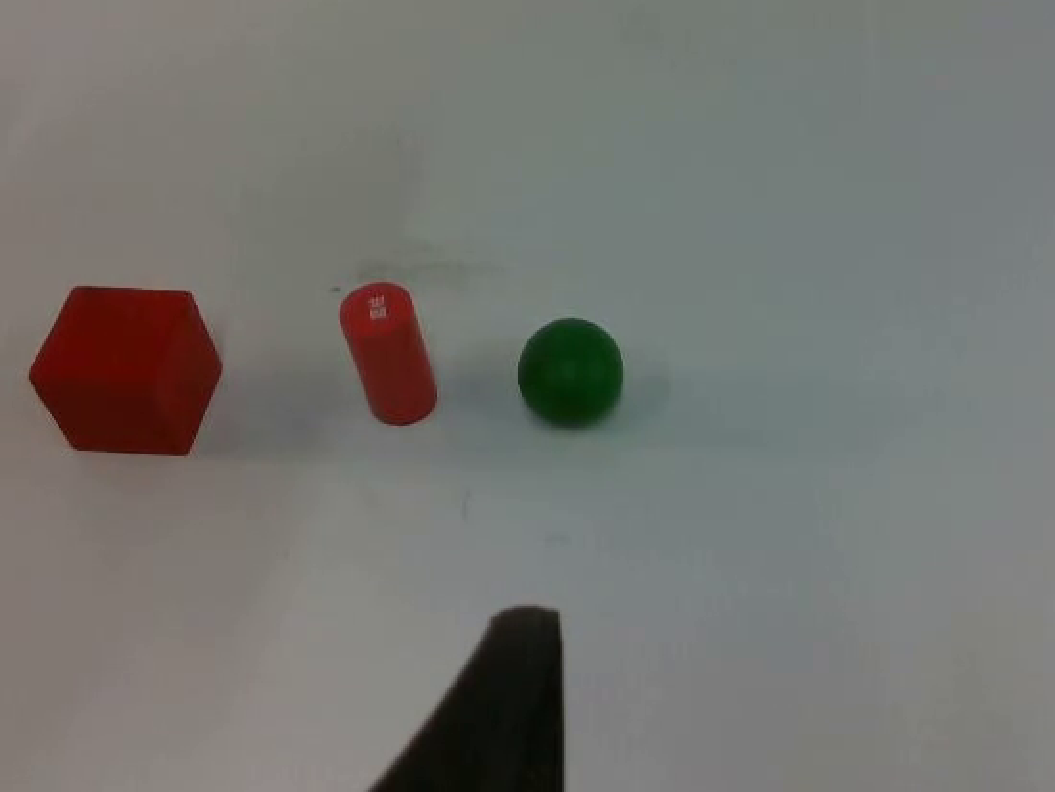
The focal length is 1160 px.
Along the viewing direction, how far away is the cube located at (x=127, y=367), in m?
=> 0.449 meters.
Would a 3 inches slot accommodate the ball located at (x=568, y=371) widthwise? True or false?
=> True.
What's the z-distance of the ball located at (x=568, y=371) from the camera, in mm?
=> 459 millimeters.
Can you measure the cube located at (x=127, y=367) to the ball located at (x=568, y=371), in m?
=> 0.168 meters.
